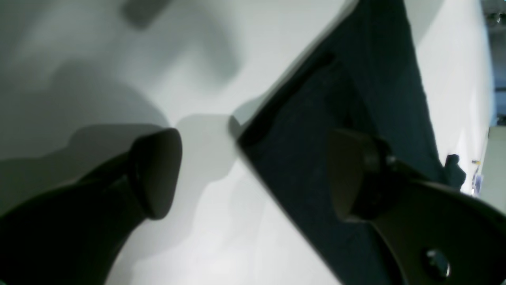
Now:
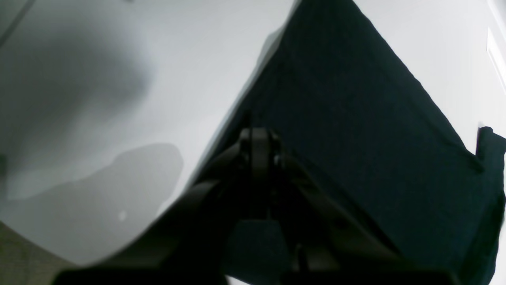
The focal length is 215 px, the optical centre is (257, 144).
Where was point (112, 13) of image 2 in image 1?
[107, 40]
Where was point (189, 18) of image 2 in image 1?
[213, 74]
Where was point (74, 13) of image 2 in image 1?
[39, 22]
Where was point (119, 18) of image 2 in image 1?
[116, 49]
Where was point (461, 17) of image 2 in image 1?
[440, 124]
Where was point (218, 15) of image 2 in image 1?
[249, 78]
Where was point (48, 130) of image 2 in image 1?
out of view
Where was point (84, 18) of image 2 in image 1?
[56, 36]
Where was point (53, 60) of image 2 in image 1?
out of view
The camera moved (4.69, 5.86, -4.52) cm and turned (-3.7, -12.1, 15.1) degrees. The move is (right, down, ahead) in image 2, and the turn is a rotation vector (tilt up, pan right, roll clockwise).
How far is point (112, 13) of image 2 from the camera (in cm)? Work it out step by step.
Match in image 1: (107, 40)
Lens distortion: small
Corrected for the turn = (107, 40) rotated by (3.7, 12.1, -15.1) degrees = (143, 70)
Parallax in y = 70 − 13 = 57 px
Pixels from centre = 70 − 144 = -74 px
Depth = (focal length × move down − pixels from centre × move ahead) ÷ parallax = (215 × 5.86 − (-74) × (-4.52)) ÷ 57 = (1259.9 − 334.48) ÷ 57 = 925.42 ÷ 57 = 16.2 cm
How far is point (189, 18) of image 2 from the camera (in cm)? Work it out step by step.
Match in image 1: (213, 74)
Lens distortion: small
Corrected for the turn = (213, 74) rotated by (3.7, 12.1, -15.1) degrees = (240, 69)
Parallax in x = 240 − 189 = 51 px
Pixels from centre = 240 − 257 = -17 px
Depth = (focal length × move right − pixels from centre × move ahead) ÷ parallax = (215 × 4.69 − (-17) × (-4.52)) ÷ 51 = (1008.35 − 76.84) ÷ 51 = 931.51 ÷ 51 = 18.3 cm
